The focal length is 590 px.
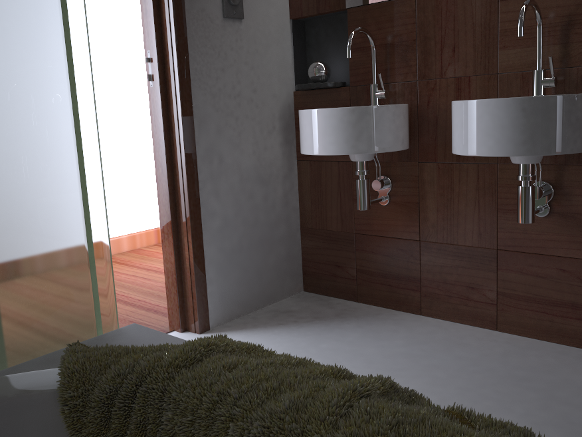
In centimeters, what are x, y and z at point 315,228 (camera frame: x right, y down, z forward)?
(11, 5, 275)

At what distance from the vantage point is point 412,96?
232cm

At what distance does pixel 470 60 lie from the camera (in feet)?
7.03

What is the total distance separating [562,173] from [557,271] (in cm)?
34

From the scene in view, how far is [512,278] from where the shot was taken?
218 centimetres

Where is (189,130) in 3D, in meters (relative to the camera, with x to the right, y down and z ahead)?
(-0.39, -0.34, 2.25)

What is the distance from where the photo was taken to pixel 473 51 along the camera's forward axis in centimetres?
213

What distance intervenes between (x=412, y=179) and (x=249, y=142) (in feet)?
2.29

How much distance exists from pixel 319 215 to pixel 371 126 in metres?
0.74

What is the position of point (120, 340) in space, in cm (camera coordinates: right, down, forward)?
(-33, 23, 112)

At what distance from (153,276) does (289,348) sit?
1314 millimetres

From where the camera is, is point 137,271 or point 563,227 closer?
point 563,227

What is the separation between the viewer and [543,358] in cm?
201

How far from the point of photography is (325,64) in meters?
2.53

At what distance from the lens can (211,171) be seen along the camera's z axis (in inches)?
92.8

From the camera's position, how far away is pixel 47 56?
3.43 ft

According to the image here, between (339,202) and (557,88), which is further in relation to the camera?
(339,202)

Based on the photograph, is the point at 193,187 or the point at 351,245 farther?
the point at 351,245

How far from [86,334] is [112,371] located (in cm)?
34

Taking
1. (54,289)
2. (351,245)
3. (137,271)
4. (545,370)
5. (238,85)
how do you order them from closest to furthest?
1. (54,289)
2. (545,370)
3. (238,85)
4. (351,245)
5. (137,271)

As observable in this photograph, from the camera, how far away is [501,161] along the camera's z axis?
2132mm

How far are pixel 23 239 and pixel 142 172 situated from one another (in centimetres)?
301

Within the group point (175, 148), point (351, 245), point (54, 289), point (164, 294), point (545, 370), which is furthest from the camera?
point (164, 294)
